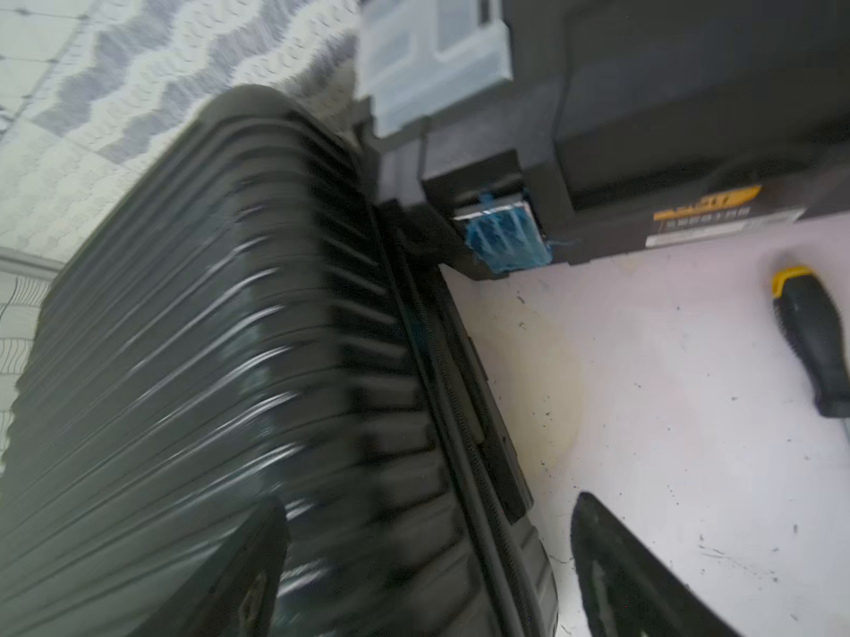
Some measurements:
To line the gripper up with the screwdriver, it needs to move 230 millimeters to the right.
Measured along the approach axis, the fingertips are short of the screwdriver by 136 millimeters.
